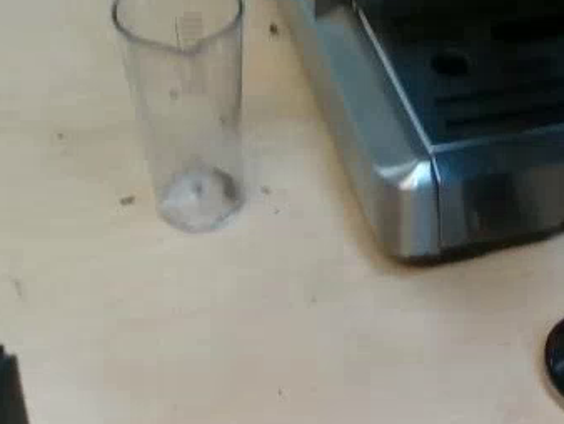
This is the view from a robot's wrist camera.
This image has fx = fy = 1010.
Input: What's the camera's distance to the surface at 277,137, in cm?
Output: about 50.8 centimeters
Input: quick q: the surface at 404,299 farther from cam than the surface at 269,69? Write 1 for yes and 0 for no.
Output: 0
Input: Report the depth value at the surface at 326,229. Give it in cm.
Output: about 46.3 centimeters
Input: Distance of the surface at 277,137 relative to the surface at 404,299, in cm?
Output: about 11.8 centimeters
